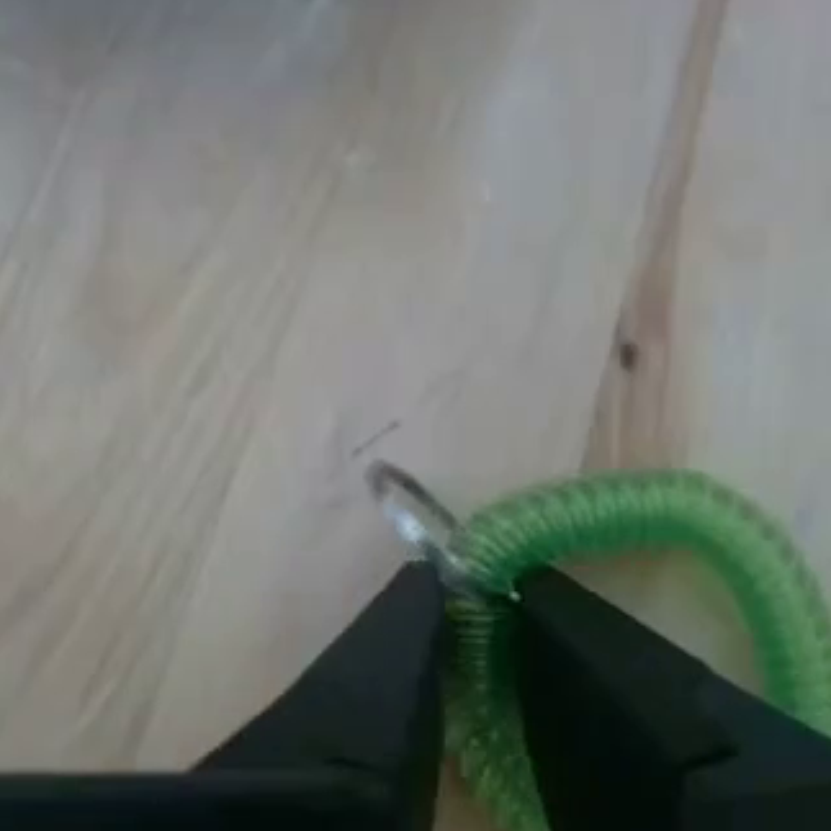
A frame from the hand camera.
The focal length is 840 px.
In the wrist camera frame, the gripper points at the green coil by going up.
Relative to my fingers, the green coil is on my right.
